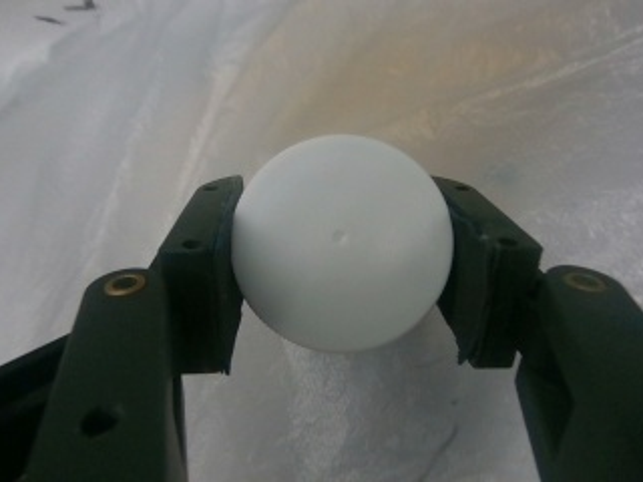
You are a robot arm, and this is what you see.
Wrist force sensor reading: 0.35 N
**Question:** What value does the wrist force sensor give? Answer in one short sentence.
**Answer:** The wrist force sensor reads 0.35 N.

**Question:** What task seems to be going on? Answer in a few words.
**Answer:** Gripping a round object

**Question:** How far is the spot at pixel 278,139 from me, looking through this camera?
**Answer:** 6.8 inches

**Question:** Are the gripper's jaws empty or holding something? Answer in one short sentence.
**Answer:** The jaws are holding something between them.

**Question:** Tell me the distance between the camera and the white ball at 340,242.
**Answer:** 3.6 inches

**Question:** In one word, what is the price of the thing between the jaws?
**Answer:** Unknown

